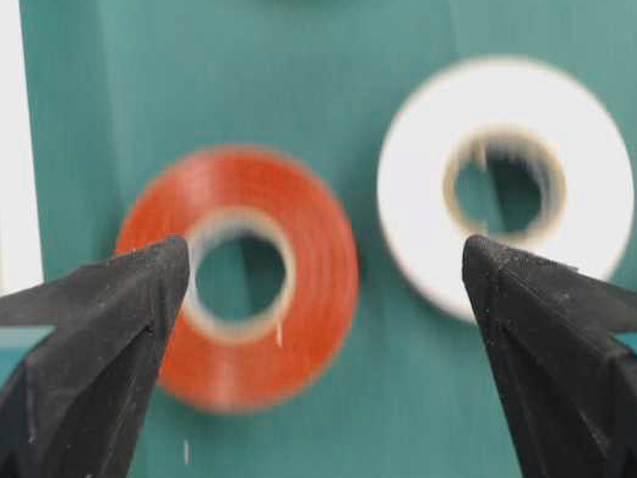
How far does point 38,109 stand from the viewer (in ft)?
0.877

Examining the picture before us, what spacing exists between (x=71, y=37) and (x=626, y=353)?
22.8 centimetres

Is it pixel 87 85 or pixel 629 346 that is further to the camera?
pixel 87 85

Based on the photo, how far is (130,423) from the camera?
0.136 meters

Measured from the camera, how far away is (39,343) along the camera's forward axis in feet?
0.336

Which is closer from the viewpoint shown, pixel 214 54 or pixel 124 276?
pixel 124 276

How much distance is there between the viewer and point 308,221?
0.239 m

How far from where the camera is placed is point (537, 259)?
0.142 m

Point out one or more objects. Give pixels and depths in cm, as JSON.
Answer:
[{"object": "red tape", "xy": [312, 303], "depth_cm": 23.5}, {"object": "white tape", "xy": [583, 180], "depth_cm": 23.7}]

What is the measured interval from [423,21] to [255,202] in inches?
3.48

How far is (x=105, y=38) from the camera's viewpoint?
27.0 cm

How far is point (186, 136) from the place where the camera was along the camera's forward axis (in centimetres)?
26.4

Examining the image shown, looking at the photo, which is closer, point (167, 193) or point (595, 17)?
point (167, 193)

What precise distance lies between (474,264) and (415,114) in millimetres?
94

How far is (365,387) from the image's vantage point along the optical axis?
250 millimetres

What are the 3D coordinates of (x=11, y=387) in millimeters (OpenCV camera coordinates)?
(-36, 18, 92)

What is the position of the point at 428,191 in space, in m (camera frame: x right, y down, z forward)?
(0.033, -0.014, 0.238)

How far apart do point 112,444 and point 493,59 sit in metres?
0.190
